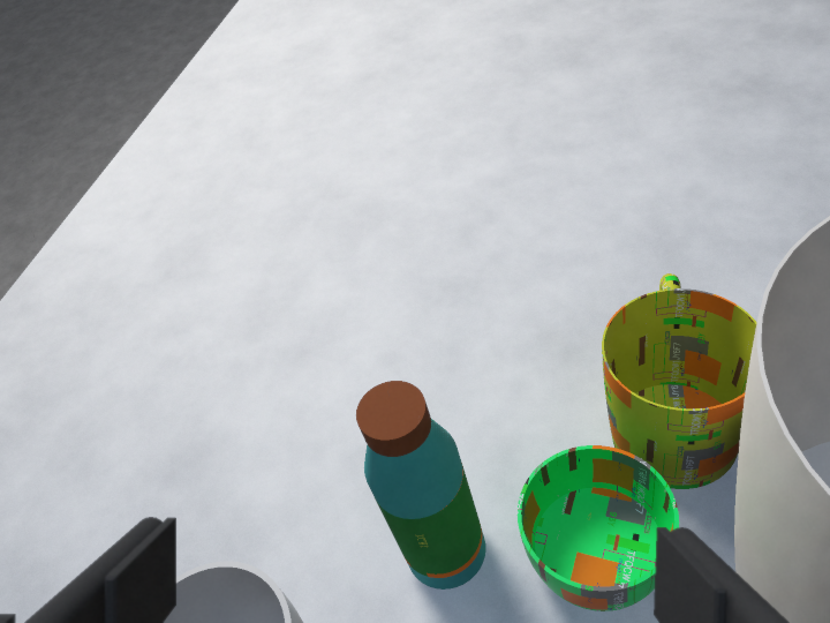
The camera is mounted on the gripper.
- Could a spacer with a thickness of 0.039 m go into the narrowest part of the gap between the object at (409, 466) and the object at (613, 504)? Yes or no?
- No
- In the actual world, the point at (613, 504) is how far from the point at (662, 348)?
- 0.093 m
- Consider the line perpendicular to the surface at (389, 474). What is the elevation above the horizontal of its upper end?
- 19°
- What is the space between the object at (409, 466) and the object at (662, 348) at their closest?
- 0.085 m
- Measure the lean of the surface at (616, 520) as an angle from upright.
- 90°
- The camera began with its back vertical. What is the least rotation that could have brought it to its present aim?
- 46°
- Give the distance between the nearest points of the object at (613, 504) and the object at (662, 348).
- 0.006 m
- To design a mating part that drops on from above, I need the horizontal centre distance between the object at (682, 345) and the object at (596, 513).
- 0.082 m
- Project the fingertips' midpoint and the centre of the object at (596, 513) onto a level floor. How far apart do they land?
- 0.129 m
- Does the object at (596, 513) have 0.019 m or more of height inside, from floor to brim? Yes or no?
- Yes
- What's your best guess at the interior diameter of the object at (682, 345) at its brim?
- 0.076 m
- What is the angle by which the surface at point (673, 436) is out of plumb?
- 2°
